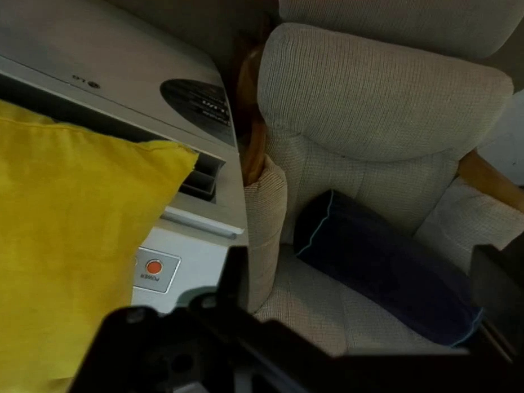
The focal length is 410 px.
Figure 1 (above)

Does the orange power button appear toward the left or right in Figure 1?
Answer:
Left
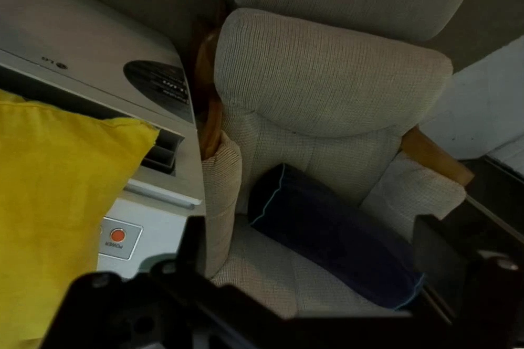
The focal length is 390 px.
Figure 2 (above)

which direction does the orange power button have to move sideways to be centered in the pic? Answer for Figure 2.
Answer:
Right
